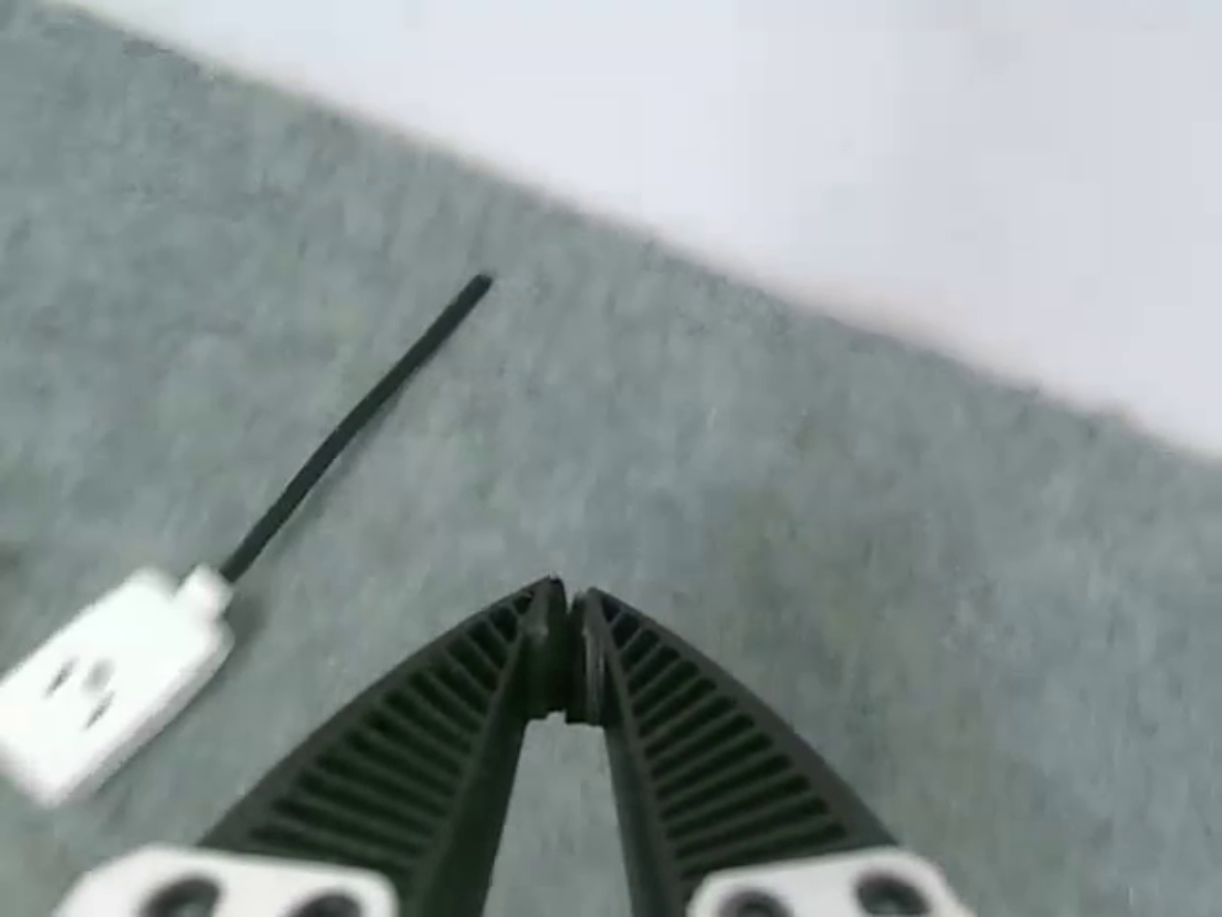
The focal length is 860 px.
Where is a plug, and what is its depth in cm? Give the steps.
Pixel: (117, 673)
Edges: (67, 625), (159, 727)
Span in pixels = sqrt((159 - 67)^2 + (727 - 625)^2) = 137 px
Real span ≈ 3.2 cm
Depth = focal length * real span / span in pixels = 860 * 3.2 / 137 = 20.1 cm
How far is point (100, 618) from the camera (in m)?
0.205
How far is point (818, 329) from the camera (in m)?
0.304
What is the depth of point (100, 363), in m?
0.244
